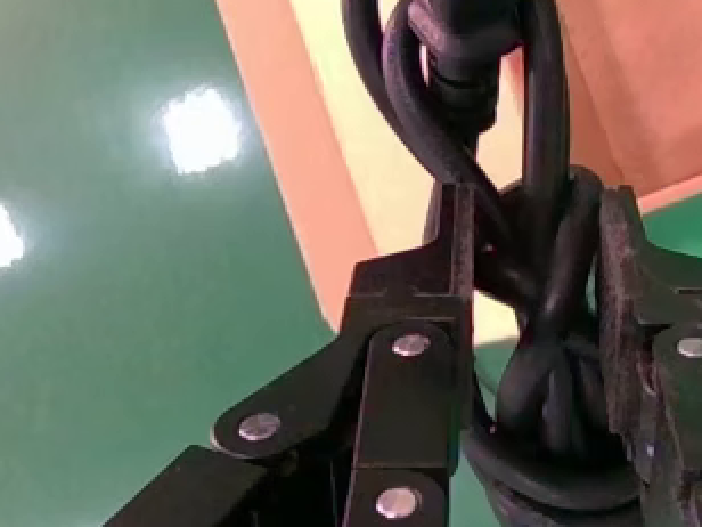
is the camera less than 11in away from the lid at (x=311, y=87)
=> No
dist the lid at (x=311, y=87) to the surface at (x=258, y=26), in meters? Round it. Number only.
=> 0.05
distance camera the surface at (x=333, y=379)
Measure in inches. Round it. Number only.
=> 5
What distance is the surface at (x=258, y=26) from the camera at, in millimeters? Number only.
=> 580
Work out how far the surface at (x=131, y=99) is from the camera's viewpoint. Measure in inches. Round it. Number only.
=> 27
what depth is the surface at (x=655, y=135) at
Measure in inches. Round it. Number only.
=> 18
